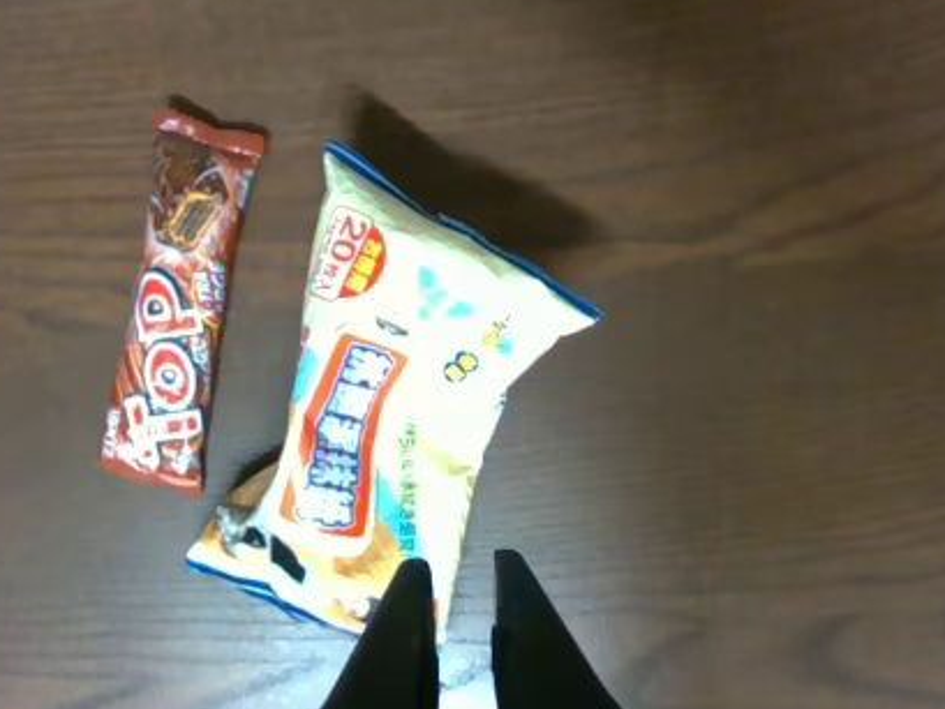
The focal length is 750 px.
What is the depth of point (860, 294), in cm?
36.8
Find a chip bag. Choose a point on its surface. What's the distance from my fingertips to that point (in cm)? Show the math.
Where the fingertips would meet: at (439, 620), depth ≈ 9.5 cm
Chip bag: at (435, 315), depth ≈ 31.0 cm
Ahead = object depth − fingertip depth = 31.0 − 9.5 = 21.5 cm
Right of the fingertips ≈ -0.2 cm
Down from the fingertips ≈ -4.7 cm
Straight-line distance = √(ahead² + right² + down²) = √(21.5² + (-0.2)² + (-4.7)²) = 22.0 cm
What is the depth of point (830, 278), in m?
0.368
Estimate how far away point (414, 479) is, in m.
0.341
